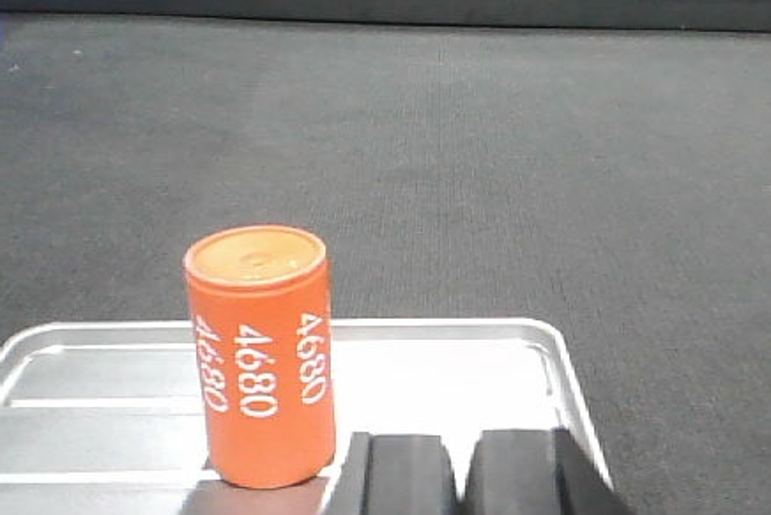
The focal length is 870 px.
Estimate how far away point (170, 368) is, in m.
0.366
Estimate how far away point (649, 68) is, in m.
0.824
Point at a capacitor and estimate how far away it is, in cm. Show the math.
Location: (260, 356)
Edge pixels: (255, 225), (267, 488)
Size in the image = sqrt((267 - 255)^2 + (488 - 225)^2) = 263 px
Actual size ≈ 9.1 cm
Distance = focal length * actual size / size in the image = 870 * 9.1 / 263 = 30.1 cm
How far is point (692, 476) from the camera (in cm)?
31.6
